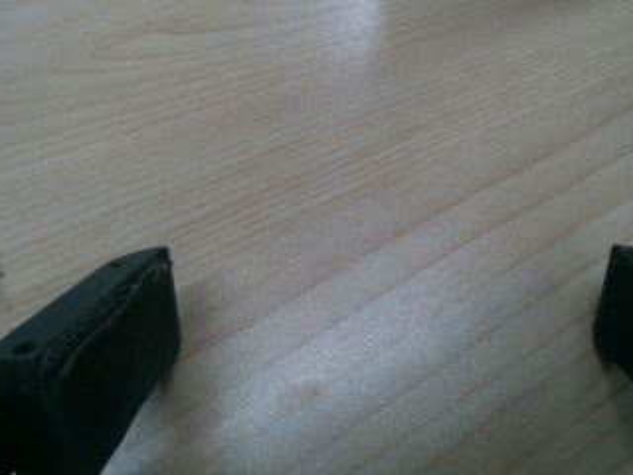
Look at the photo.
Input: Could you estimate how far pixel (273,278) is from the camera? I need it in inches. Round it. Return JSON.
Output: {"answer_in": 4}
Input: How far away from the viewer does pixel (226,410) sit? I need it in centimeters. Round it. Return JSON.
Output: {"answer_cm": 9}
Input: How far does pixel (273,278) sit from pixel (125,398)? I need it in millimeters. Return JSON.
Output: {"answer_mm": 44}
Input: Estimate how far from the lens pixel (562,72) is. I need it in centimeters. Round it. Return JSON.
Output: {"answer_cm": 13}
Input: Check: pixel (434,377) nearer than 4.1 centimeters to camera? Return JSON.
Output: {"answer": false}
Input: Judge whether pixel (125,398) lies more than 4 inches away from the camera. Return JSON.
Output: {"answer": false}
